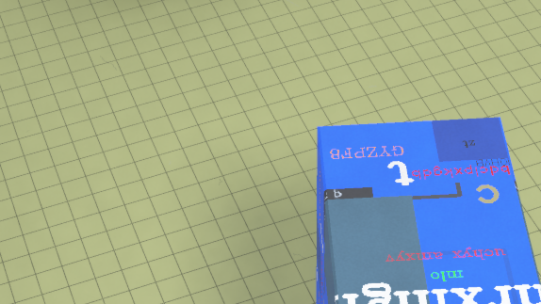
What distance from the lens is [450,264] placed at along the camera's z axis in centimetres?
39.4

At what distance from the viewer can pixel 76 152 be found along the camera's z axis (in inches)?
27.70

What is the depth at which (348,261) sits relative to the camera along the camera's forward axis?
0.396m

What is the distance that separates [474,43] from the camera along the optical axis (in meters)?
0.756

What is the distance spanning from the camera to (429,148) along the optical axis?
428mm

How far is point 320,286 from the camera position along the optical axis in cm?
46.8

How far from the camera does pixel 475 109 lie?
0.719m

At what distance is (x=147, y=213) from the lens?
67.3 cm
